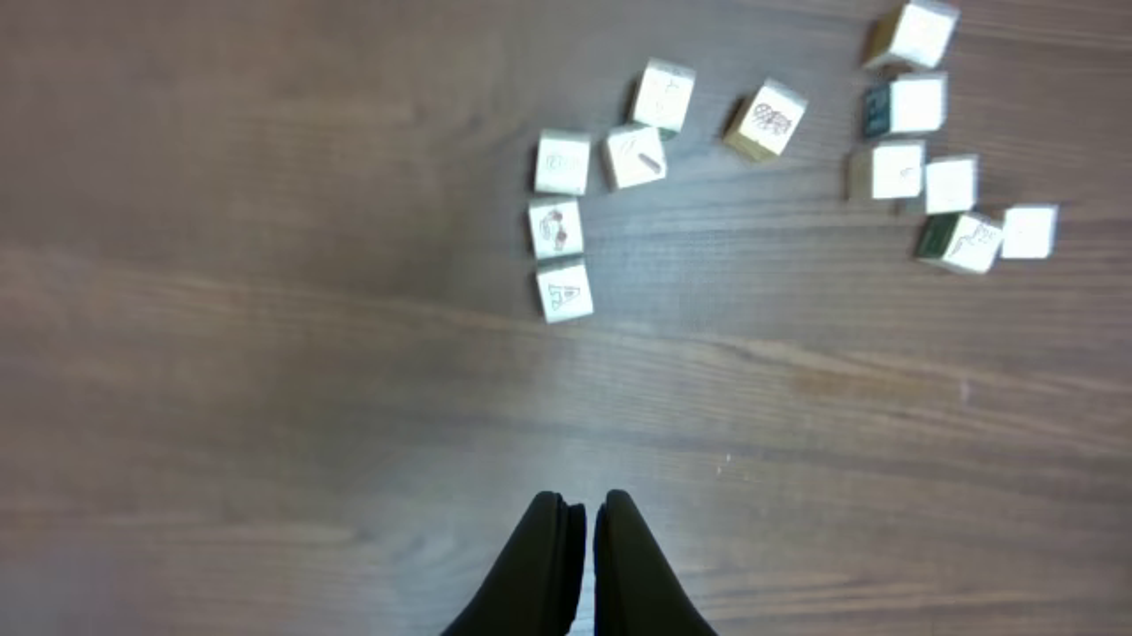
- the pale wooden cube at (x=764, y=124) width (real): 3.5 cm.
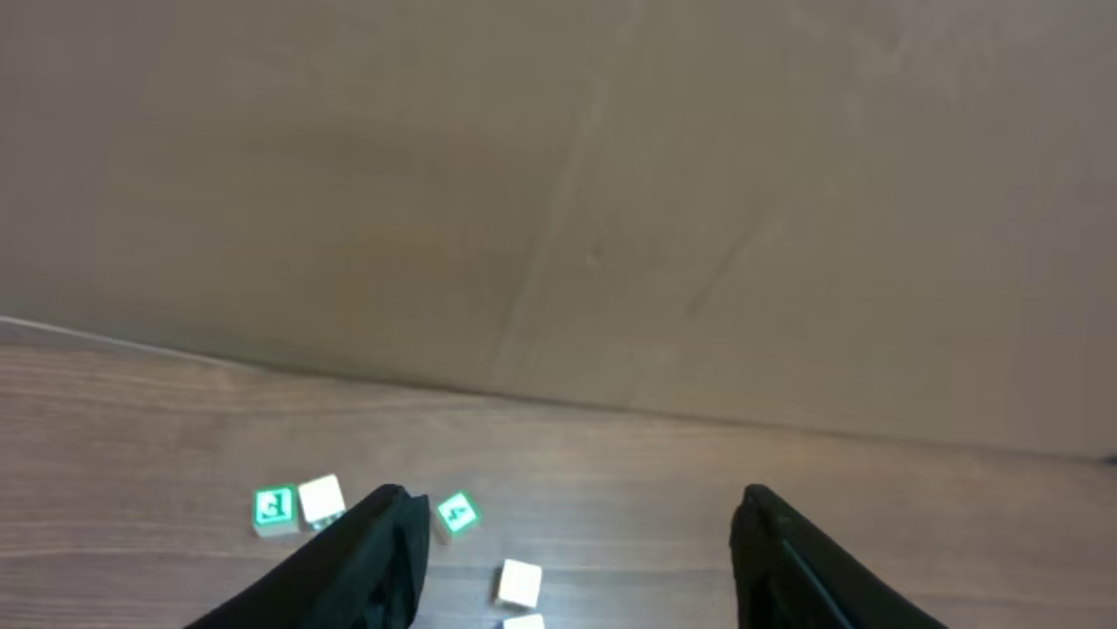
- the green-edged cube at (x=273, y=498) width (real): 3.3 cm.
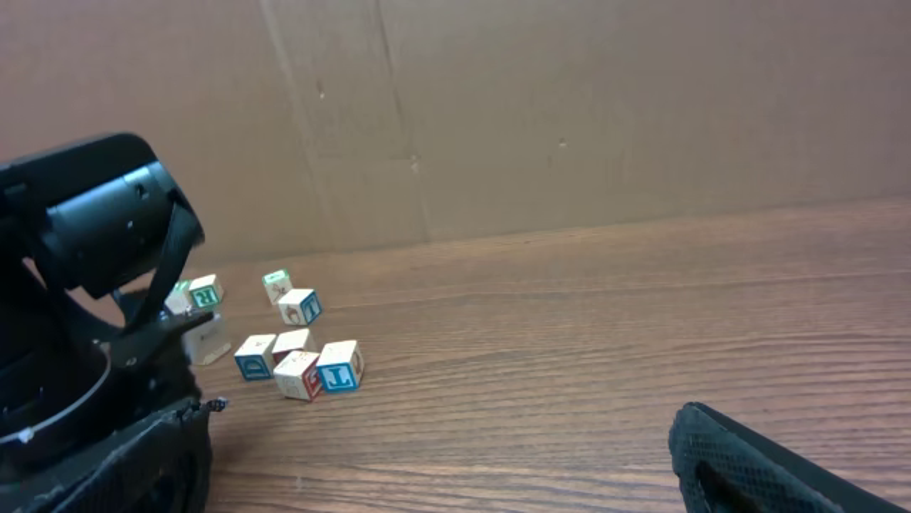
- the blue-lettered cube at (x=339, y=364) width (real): 3.8 cm.
